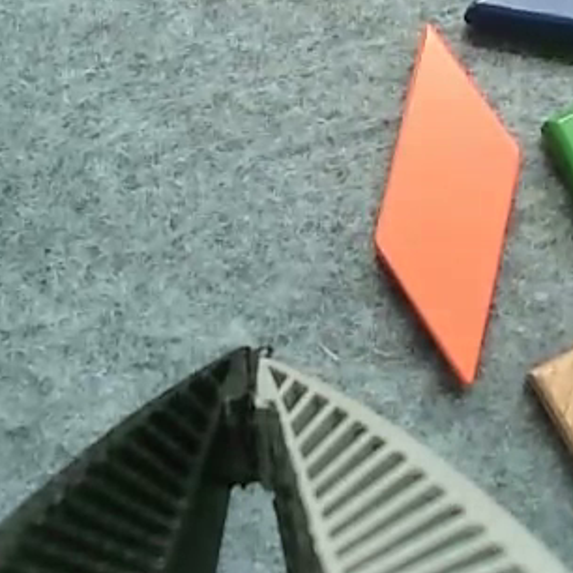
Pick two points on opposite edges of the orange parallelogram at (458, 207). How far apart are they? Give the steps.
Physical span ≈ 2.5 cm
Opposite edges: (385, 192), (508, 218)
Span in pixels = √((508 - 385)² + (218 - 192)²) = 126 px
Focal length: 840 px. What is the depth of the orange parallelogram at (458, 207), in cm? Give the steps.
Distance from the camera = focal length × physical span / span in pixels = 840 × 2.5 / 126 = 16.7 cm
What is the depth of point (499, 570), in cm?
8.3
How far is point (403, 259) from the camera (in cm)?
17.0
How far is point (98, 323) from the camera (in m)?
0.182
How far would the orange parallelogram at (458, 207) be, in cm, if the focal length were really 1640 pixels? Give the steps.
Distance from the camera = focal length × physical span / span in pixels = 1640 × 2.5 / 126 = 32.5 cm
